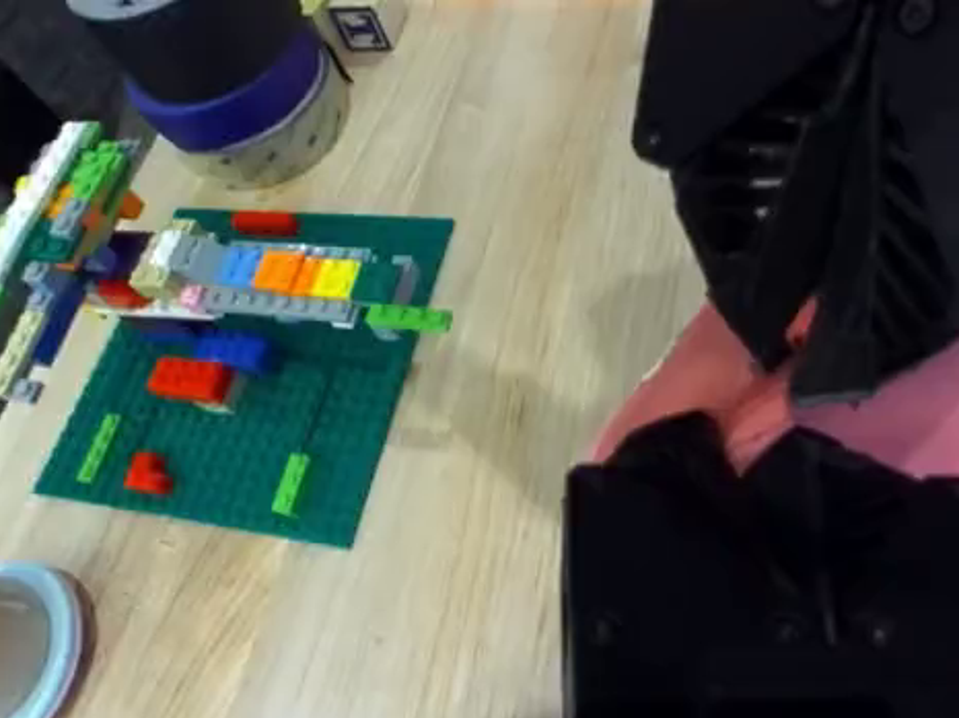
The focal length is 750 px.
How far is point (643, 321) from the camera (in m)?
0.313
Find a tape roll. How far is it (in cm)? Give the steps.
Position in the image: (229, 120)
Opposite edges: (148, 122), (317, 74)
Size in the image = sqrt((317 - 148)^2 + (122 - 74)^2) = 176 px
Real size: about 8.6 cm
Depth = focal length * real size / size in the image = 750 * 8.6 / 176 = 36.6 cm
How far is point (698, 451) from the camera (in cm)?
17.5
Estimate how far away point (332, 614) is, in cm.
28.4
